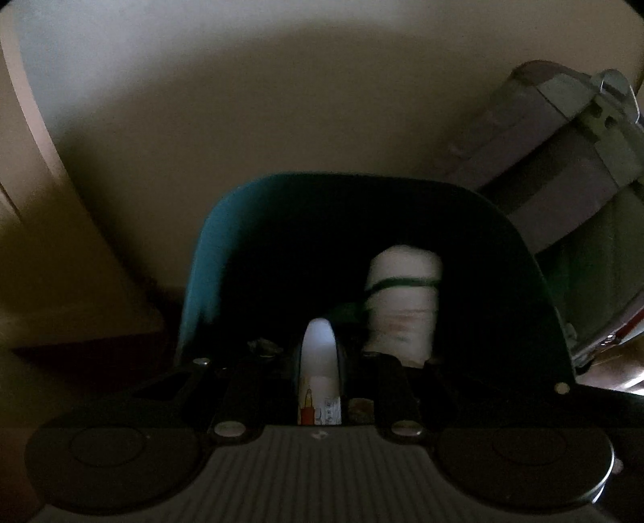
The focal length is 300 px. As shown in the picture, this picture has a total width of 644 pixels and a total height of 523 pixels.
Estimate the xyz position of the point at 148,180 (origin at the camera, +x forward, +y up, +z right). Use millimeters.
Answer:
(447, 151, -290)

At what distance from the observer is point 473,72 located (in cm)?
29.9

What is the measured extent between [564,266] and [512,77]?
0.740 feet

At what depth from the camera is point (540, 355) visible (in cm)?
15.1

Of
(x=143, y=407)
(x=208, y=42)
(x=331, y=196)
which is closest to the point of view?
(x=143, y=407)

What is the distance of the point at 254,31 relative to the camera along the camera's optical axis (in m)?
0.27

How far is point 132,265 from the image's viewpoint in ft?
2.08

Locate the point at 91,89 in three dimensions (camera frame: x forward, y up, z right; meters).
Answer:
(0.283, 0.258, -0.324)

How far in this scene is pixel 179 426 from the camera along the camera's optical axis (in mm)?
57

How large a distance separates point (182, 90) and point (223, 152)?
0.12 metres

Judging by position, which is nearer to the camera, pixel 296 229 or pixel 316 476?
pixel 316 476

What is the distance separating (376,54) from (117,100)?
35.8 cm

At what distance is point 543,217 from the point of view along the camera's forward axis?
21.4cm

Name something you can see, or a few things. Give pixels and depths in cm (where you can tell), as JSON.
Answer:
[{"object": "teal trash bin", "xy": [209, 258], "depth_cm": 16.6}, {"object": "cream wall", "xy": [281, 101], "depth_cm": 35.4}, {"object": "grey-purple backpack", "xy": [563, 160], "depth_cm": 19.7}, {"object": "white plastic tube", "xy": [319, 373]}]

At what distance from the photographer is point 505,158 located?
0.24 meters

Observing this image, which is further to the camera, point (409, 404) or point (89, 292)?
point (89, 292)

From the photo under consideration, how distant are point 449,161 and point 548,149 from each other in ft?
0.38

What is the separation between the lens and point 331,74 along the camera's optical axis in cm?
32.3
